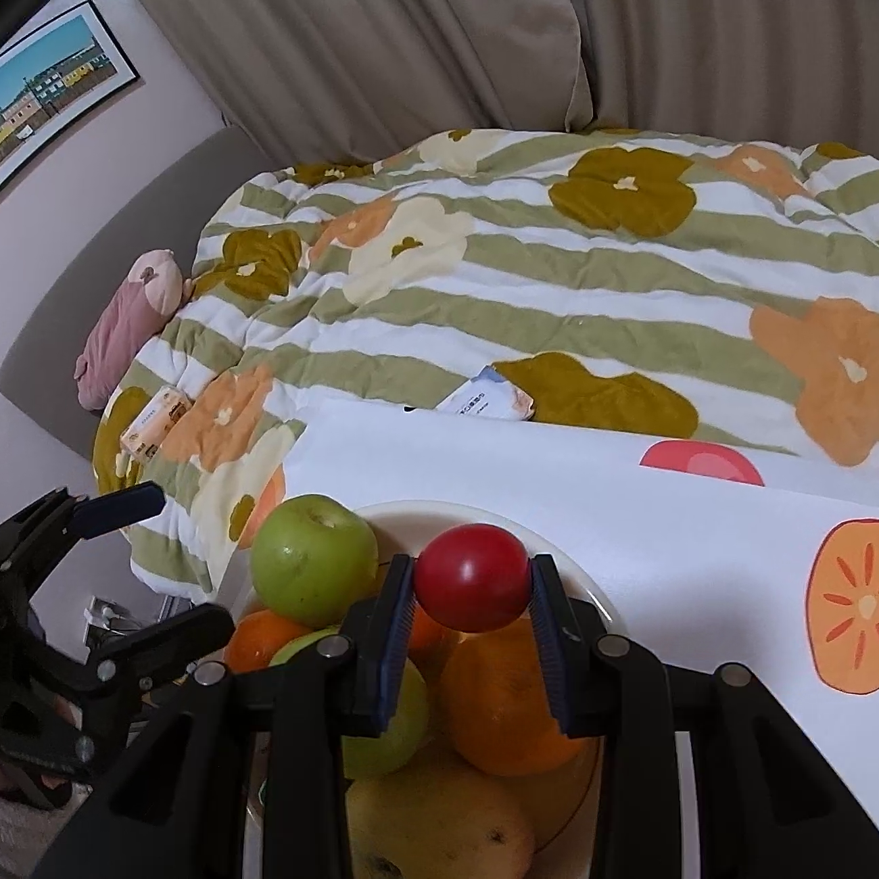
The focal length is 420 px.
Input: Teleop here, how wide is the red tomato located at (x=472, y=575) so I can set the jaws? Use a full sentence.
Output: The real width of the red tomato located at (x=472, y=575) is roughly 0.031 meters.
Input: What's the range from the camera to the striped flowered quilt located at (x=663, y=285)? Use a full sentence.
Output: The distance between the lens and the striped flowered quilt is 0.458 meters.
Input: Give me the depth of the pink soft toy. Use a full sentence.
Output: In this image, the depth of the pink soft toy is roughly 0.630 meters.
